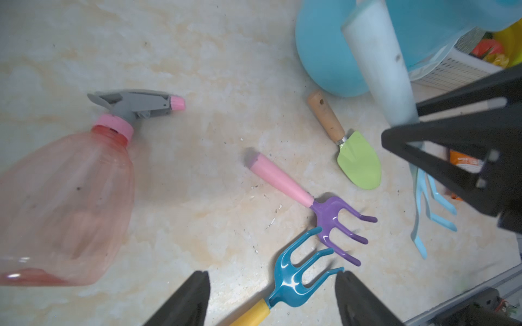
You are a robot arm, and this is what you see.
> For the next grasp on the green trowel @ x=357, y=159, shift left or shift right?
right
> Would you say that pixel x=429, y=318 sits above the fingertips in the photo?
no
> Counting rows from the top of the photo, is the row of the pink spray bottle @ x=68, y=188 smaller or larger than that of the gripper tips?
smaller
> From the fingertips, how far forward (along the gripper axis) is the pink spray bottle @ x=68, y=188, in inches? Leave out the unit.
2.1
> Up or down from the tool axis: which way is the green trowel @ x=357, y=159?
down
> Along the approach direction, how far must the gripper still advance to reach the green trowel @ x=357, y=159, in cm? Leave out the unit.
21.9
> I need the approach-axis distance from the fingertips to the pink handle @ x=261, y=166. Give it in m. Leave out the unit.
0.146
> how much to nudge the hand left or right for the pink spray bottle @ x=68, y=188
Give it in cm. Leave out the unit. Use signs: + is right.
-14.6
